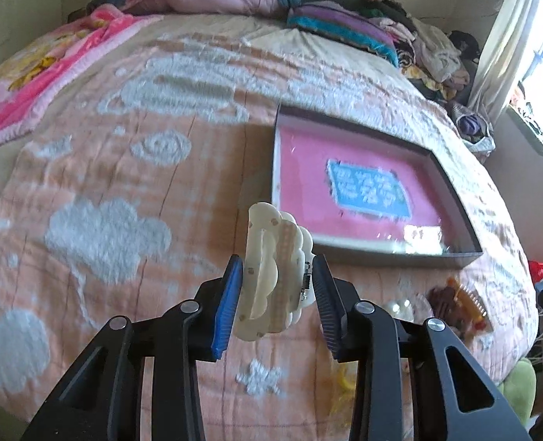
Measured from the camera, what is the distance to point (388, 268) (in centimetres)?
24.6

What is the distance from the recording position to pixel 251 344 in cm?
17.9

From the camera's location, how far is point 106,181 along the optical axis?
22.6 cm

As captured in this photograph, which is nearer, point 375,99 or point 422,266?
point 422,266

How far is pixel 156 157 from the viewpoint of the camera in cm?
26.0

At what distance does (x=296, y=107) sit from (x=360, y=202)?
0.554 feet

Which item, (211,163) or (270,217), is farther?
(211,163)

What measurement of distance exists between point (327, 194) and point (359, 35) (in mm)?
1074

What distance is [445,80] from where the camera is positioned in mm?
1202

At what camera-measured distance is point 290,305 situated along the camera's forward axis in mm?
107

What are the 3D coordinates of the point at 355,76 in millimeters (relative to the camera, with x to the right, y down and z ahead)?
(249, -422, 593)

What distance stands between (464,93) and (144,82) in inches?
80.05

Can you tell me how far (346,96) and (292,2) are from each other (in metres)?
0.882

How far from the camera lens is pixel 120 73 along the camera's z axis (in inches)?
14.28

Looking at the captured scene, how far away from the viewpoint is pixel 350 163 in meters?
0.334

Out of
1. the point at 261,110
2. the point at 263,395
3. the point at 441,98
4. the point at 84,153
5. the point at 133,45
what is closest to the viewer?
the point at 263,395

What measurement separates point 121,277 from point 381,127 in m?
0.507

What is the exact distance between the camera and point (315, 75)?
514mm

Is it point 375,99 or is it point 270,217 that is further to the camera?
point 375,99

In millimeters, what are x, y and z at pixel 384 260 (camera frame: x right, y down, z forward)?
(115, 42, 226)

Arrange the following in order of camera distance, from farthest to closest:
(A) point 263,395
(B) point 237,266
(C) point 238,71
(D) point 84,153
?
(C) point 238,71 > (D) point 84,153 > (A) point 263,395 > (B) point 237,266

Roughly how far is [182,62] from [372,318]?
1.842ft

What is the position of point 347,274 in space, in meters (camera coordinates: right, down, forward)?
(0.076, 0.055, 0.232)
